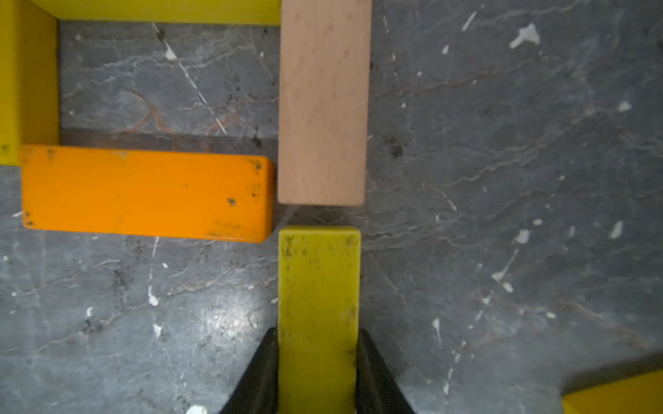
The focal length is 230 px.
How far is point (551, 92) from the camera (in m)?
0.090
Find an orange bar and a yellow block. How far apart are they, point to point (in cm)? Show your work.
Orange bar: pixel (141, 193), depth ≈ 8.0 cm
Yellow block: pixel (318, 252), depth ≈ 7.9 cm
Gap in the image plane ≈ 6.4 cm
Depth gap = 8.0 - 7.9 = 0.1 cm
Total distance = sqrt(gap in the image plane^2 + depth gap^2) = sqrt(6.4^2 + 0.1^2) = 6.4 cm
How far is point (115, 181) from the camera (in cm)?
8.0
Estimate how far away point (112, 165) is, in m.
0.080
